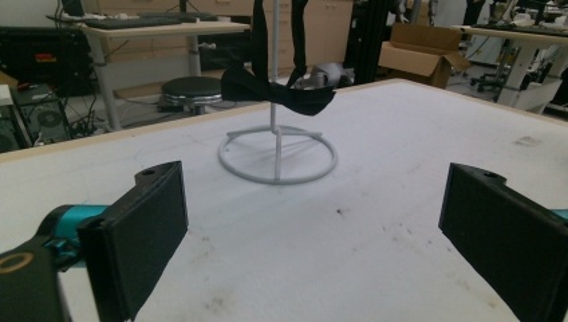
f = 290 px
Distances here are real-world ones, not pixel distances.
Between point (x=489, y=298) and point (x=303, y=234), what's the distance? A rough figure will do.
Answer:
approximately 13 centimetres
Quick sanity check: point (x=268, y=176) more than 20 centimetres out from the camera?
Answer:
yep
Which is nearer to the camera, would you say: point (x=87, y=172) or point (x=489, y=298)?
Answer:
point (x=489, y=298)
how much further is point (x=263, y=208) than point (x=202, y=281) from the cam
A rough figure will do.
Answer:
approximately 7 centimetres
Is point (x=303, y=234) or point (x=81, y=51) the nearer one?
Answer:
point (x=303, y=234)
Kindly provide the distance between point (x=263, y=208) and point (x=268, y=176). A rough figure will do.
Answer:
approximately 5 centimetres
